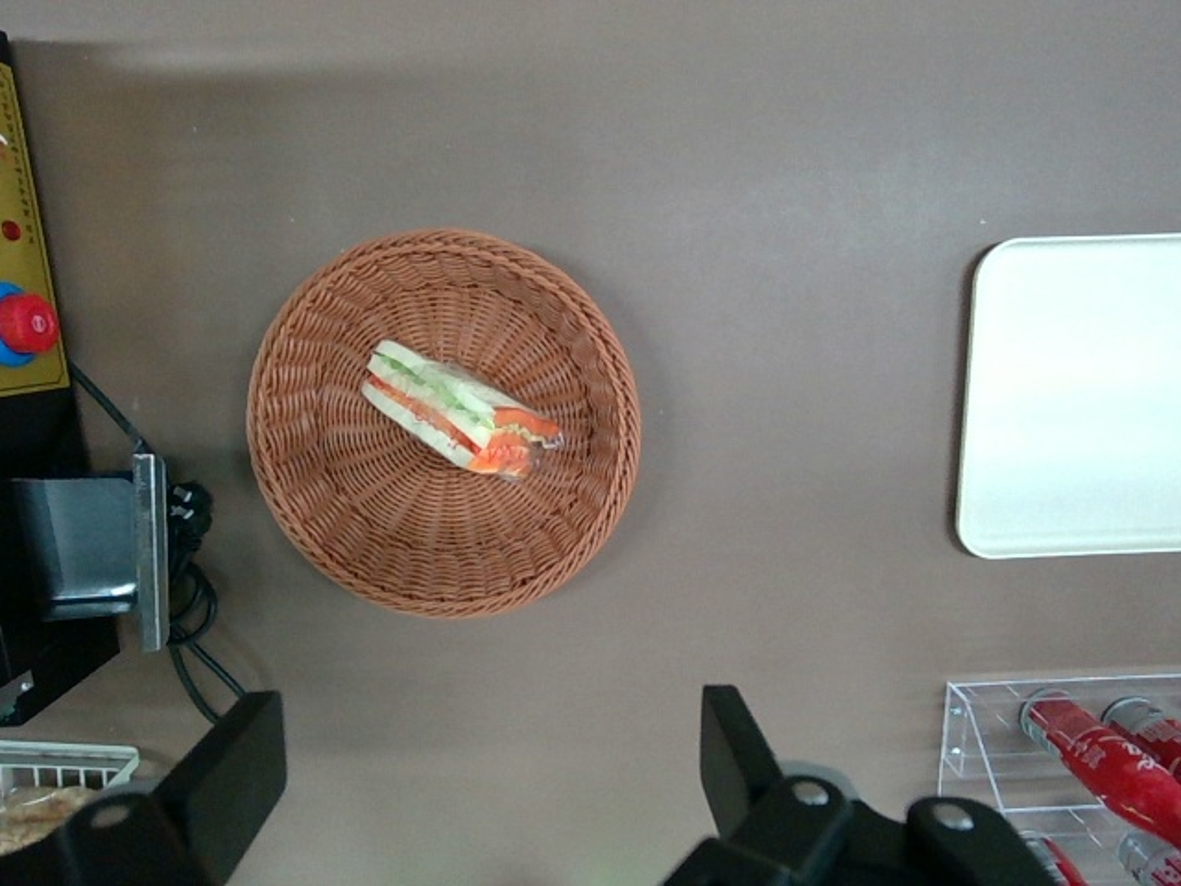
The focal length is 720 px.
<question>What's the camera depth reading for the round reddish-brown basket @ column 333, row 517? Roughly is fine.</question>
<answer>approximately 0.57 m</answer>
<question>Measure the width of the round reddish-brown basket @ column 333, row 517 from the image. Roughly is fine.</question>
<answer>approximately 0.29 m</answer>
<question>i need the depth for the cream tray @ column 1080, row 397
Roughly is fine.</question>
<answer>approximately 0.59 m</answer>
<question>What's the camera depth reading for the red stop button @ column 26, row 323? Roughly is fine.</question>
<answer>approximately 0.50 m</answer>
